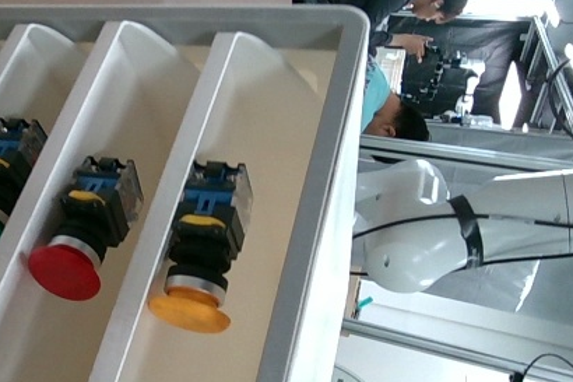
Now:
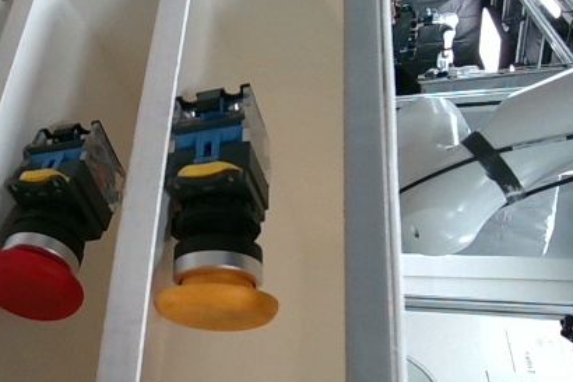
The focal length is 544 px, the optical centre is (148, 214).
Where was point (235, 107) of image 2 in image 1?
[231, 178]
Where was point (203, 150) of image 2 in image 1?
[202, 205]
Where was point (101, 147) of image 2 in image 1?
[130, 180]
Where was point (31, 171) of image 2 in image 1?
[78, 191]
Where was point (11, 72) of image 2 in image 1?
[78, 115]
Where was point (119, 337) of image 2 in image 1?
[125, 325]
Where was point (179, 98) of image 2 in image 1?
[194, 162]
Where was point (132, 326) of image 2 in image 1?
[134, 319]
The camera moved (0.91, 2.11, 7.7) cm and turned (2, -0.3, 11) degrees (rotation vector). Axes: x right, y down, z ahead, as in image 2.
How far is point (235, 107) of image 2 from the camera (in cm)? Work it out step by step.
In image 1: (231, 178)
Lens distortion: small
Corrected for the turn = (231, 178) rotated by (-2, 0.3, -11) degrees = (227, 181)
Parallax in y = 181 − 107 = 74 px
Pixels from centre = 181 − 214 = -33 px
Depth = (focal length × move down − pixels from centre × move ahead) ÷ parallax = (544 × 2.11 − (-33) × 7.7) ÷ 74 = (1147.84 − (-254.1)) ÷ 74 = 1401.94 ÷ 74 = 18.9 cm
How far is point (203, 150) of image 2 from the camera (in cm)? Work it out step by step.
In image 1: (202, 205)
Lens distortion: small
Corrected for the turn = (202, 205) rotated by (-2, 0.3, -11) degrees = (204, 213)
Parallax in y = 213 − 150 = 63 px
Pixels from centre = 213 − 214 = -1 px
Depth = (focal length × move down − pixels from centre × move ahead) ÷ parallax = (544 × 2.11 − (-1) × 7.7) ÷ 63 = (1147.84 − (-7.7)) ÷ 63 = 1155.54 ÷ 63 = 18.3 cm
